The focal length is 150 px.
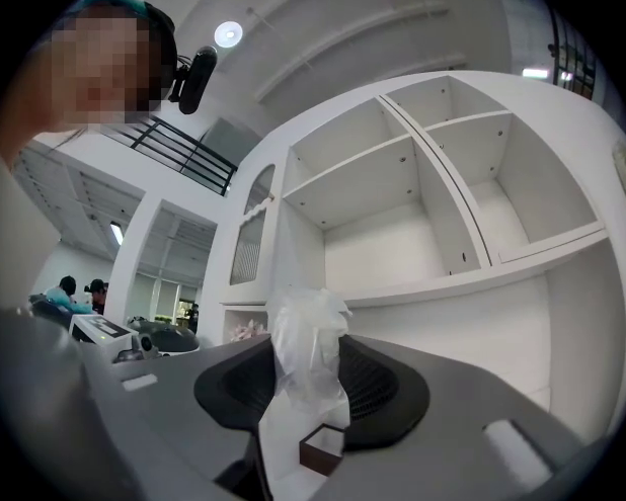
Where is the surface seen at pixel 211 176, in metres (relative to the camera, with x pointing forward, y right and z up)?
(2.108, -1.662, 1.223)

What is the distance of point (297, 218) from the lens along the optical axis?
1.664 ft

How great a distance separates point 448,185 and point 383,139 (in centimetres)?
49.7

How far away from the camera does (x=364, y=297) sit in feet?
0.74

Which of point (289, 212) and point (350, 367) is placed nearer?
point (350, 367)

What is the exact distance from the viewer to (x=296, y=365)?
8.2 cm

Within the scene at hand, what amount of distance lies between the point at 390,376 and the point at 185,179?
7.970 ft

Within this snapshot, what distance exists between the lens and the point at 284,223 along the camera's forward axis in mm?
445

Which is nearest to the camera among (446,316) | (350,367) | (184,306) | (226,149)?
(350,367)

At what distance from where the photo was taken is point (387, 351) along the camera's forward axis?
0.07 m

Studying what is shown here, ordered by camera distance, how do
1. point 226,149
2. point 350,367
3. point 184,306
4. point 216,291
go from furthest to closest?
point 184,306
point 226,149
point 216,291
point 350,367

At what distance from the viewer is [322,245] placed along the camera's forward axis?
1.973ft

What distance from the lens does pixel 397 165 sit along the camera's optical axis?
0.34 m

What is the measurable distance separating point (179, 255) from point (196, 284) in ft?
7.78

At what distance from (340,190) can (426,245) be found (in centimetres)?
30.2

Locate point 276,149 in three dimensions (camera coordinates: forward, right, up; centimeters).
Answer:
(146.5, -39.7, 109.6)

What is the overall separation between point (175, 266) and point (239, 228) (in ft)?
15.98

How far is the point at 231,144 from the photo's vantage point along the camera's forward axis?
2774 millimetres

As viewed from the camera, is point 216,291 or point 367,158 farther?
point 216,291

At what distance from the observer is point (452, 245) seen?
9.85 inches

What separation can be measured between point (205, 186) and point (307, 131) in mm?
1548

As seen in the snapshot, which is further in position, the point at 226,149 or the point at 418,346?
the point at 226,149

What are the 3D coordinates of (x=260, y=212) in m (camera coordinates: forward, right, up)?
(0.507, -0.180, 0.134)
